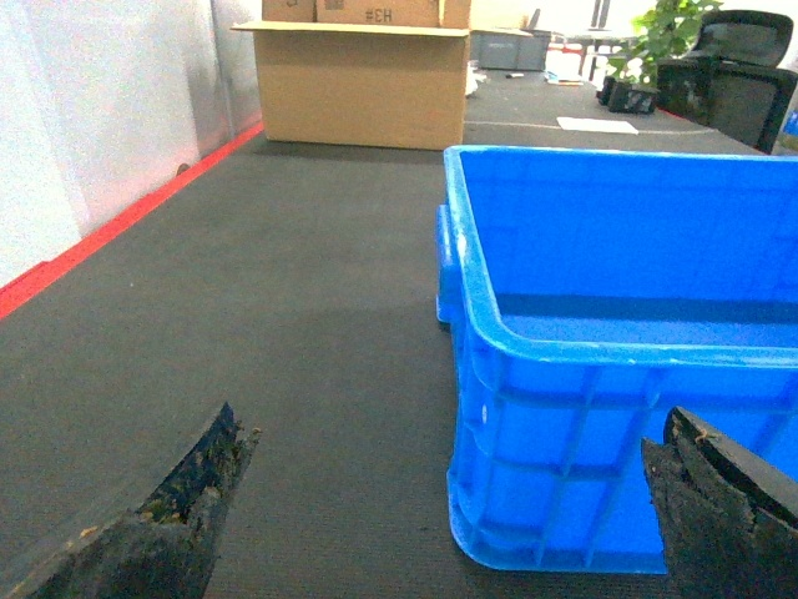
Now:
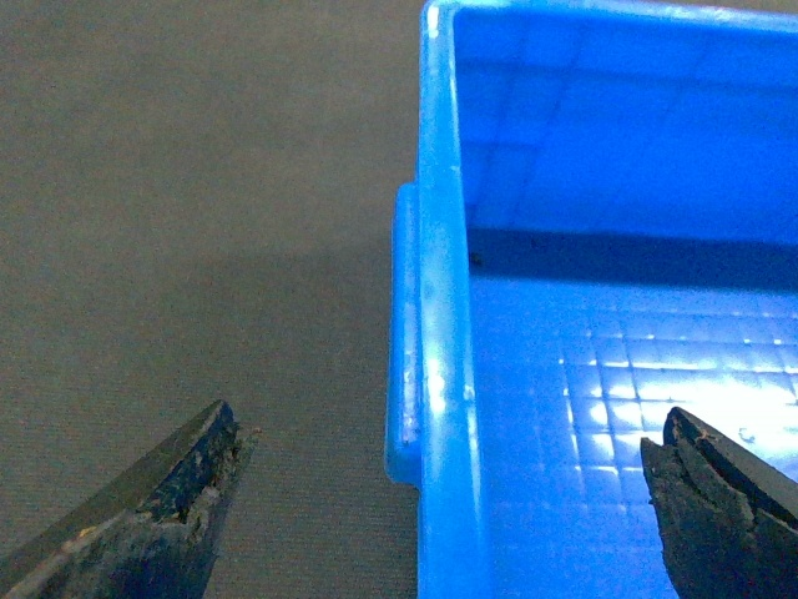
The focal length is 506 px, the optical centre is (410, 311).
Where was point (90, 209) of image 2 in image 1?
[234, 290]
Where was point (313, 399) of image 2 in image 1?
[380, 374]
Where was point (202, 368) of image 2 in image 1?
[309, 359]
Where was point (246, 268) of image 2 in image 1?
[334, 315]
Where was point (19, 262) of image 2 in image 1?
[193, 312]
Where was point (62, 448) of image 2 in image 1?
[224, 392]
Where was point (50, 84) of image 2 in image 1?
[207, 236]
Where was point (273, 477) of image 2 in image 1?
[356, 406]
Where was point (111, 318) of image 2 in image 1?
[251, 336]
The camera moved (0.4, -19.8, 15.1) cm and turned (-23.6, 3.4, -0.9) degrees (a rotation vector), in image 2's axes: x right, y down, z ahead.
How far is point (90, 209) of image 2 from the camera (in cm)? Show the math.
Match in image 1: (234, 290)
Lens distortion: small
Without the rotation = (234, 290) rotated by (23.6, -3.4, 0.9) degrees = (179, 57)
Parallax in y = 57 - 209 = -152 px
Pixels from centre = 57 - 311 = -254 px
Depth = (focal length * move down - pixels from centre * move ahead) / parallax = (506 * (-19.8) - (-254) * 15.1) / (-152) = (-10018.8 - (-3835.4)) / (-152) = -6183.4 / (-152) = 40.7 cm
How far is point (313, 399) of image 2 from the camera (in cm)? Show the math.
Match in image 1: (380, 374)
Lens distortion: small
Without the rotation = (380, 374) rotated by (23.6, -3.4, 0.9) degrees = (348, 160)
Parallax in y = 160 - 399 = -239 px
Pixels from centre = 160 - 311 = -151 px
Depth = (focal length * move down - pixels from centre * move ahead) / parallax = (506 * (-19.8) - (-151) * 15.1) / (-239) = (-10018.8 - (-2280.1)) / (-239) = -7738.7 / (-239) = 32.4 cm
